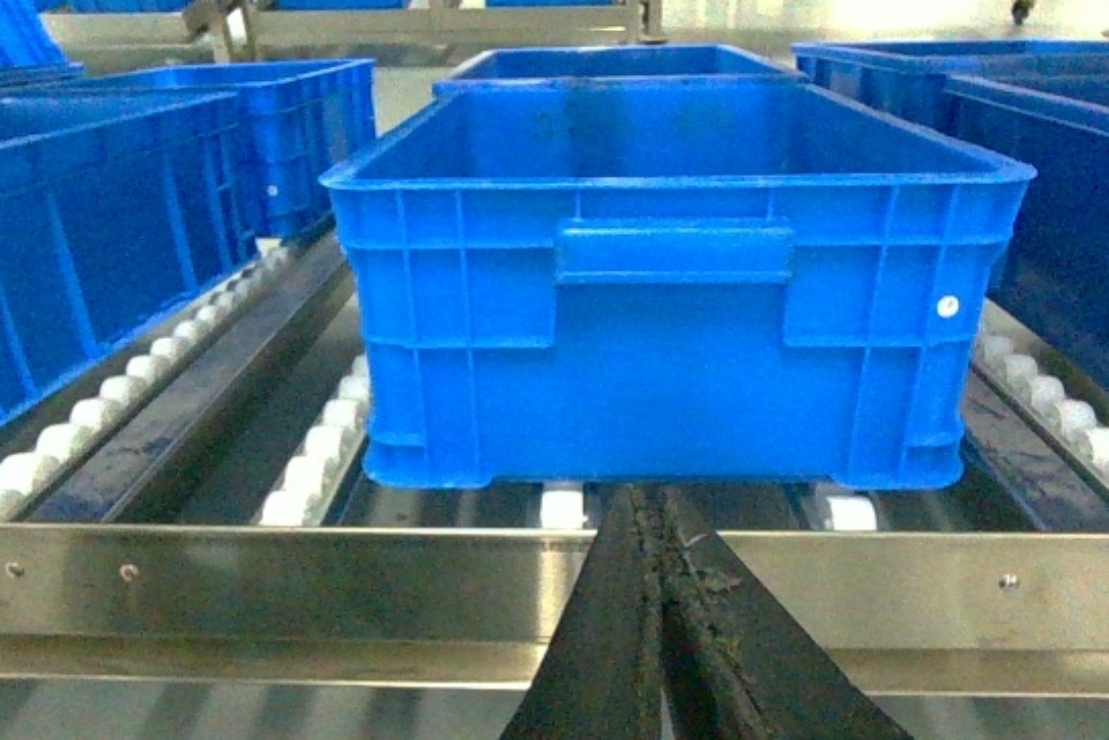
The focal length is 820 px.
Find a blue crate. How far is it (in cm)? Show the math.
Pixel: (675, 276)
Endpoints: (357, 283), (985, 283)
Size in pixels = 985 − 357 = 628 px
Physical size ≈ 29.3 cm
Depth = focal length × physical size / size in pixels = 820 × 29.3 / 628 = 38.3 cm
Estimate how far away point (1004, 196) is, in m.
0.358
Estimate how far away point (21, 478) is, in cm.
47.5
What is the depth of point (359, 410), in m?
0.542
